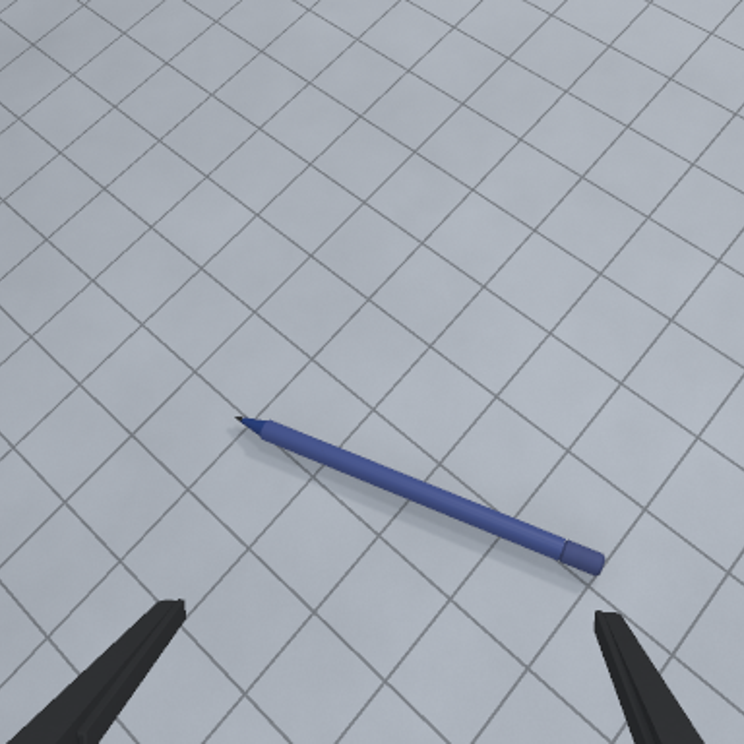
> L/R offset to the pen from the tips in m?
0.005 to the right
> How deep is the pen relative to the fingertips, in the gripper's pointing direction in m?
0.090
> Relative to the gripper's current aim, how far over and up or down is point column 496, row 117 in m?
0.032 to the right, 0.128 up
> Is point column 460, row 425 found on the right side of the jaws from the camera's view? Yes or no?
yes
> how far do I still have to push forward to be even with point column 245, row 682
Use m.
0.069
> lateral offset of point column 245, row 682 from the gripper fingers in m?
0.056 to the left
